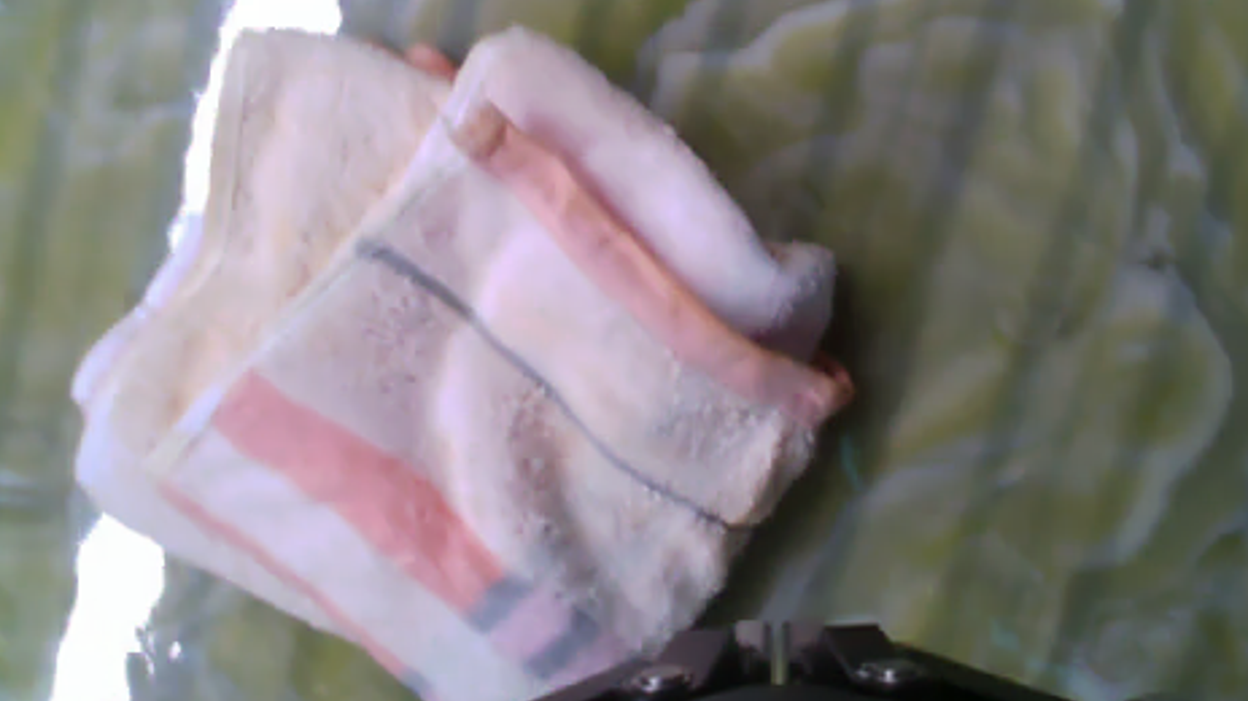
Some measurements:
Let's figure out how wide the cloth @ (x=478, y=454) is. [cm] Answer in JSON.
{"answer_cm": 17.7}
What is the distance between the camera and the cloth @ (x=478, y=454) (cm)? Answer in JSON.
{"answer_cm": 34.8}
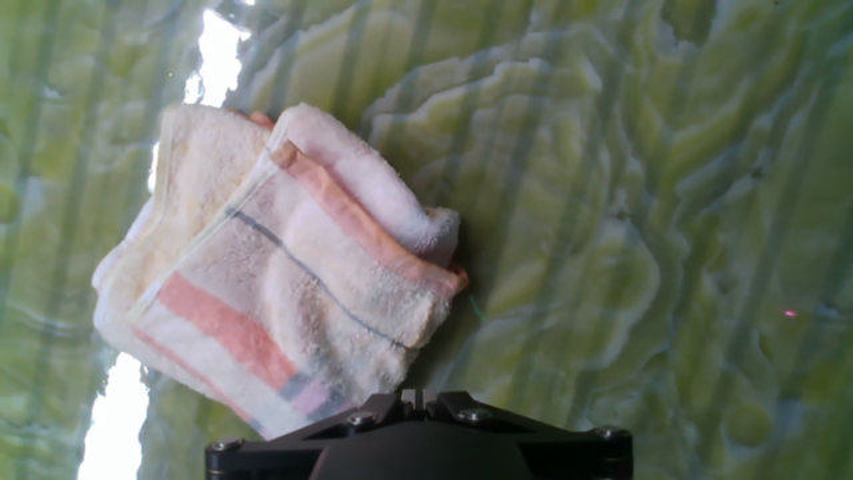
What is the distance between the camera and the cloth @ (x=273, y=298) (cm)? Answer in JSON.
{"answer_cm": 35.3}
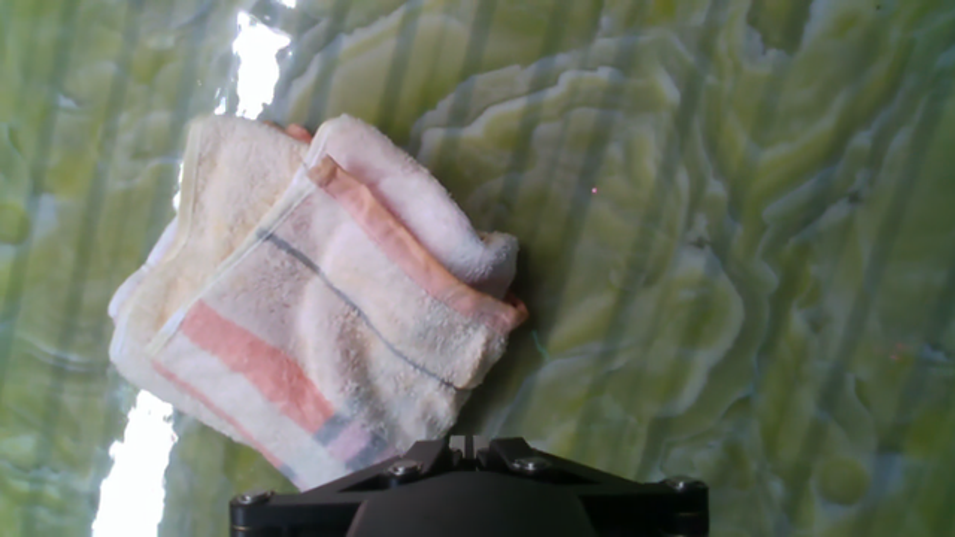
What is the distance between the camera and the cloth @ (x=323, y=345) (cm)? Answer in JSON.
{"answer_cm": 34.8}
